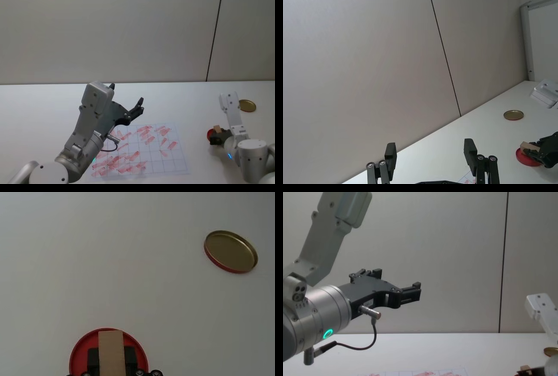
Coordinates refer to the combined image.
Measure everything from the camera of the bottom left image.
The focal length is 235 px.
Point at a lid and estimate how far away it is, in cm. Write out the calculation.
Location: (230, 251)
Opposite edges: (206, 236), (253, 268)
Apparent size = √((253 - 206)² + (268 - 236)²) = 57 px
True size ≈ 6.9 cm
Distance from the camera = focal length × true size / apparent size = 235 × 6.9 / 57 = 28.4 cm
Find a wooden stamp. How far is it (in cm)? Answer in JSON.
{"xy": [112, 357], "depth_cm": 15.3}
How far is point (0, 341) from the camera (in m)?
0.20
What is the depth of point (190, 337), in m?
0.23
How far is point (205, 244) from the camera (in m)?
0.29
